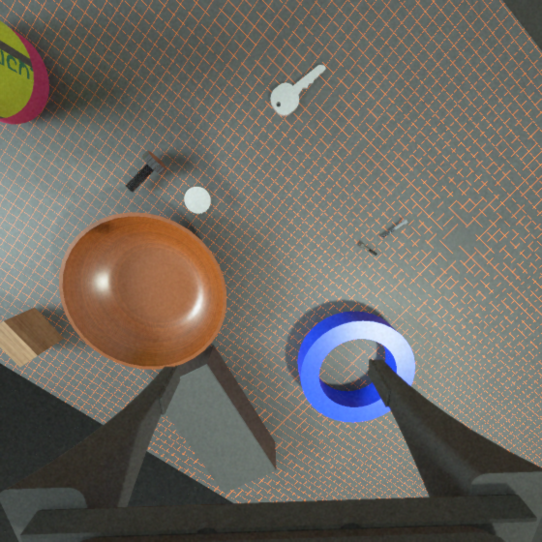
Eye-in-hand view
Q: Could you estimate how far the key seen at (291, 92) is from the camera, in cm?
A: 22cm, roughly.
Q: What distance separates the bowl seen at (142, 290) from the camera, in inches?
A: About 10in.
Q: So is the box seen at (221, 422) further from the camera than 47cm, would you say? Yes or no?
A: no
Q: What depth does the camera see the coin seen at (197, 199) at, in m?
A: 0.24m, roughly.
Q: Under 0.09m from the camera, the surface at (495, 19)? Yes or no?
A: no
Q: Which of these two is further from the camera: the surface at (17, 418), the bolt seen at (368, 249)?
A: The surface at (17, 418) sits farther back.
